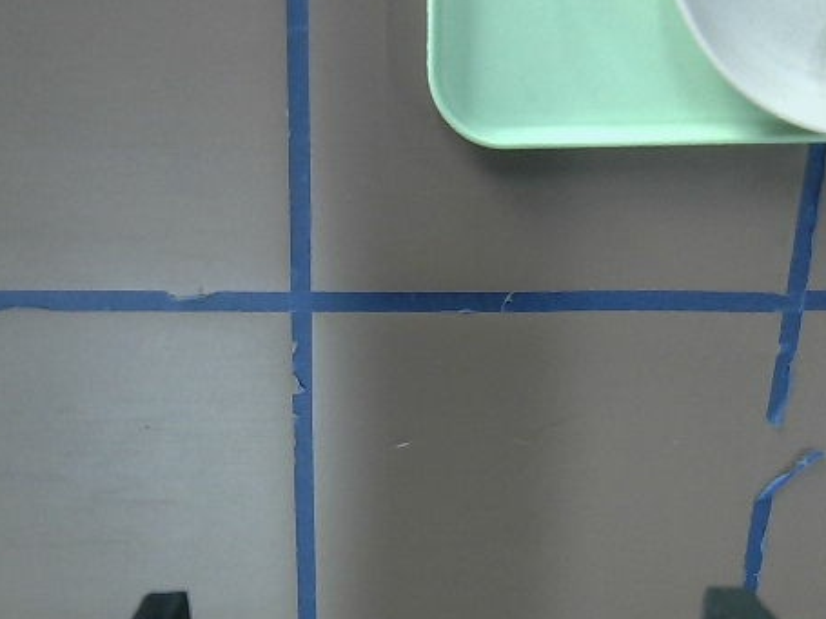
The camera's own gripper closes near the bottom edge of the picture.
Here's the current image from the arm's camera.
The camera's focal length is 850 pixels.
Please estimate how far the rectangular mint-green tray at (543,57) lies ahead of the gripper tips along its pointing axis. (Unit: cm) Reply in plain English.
Around 25.5 centimeters to go.
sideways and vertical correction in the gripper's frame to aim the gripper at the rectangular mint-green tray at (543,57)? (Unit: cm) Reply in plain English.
Go 5.4 centimeters to the right and 14.4 centimeters up.
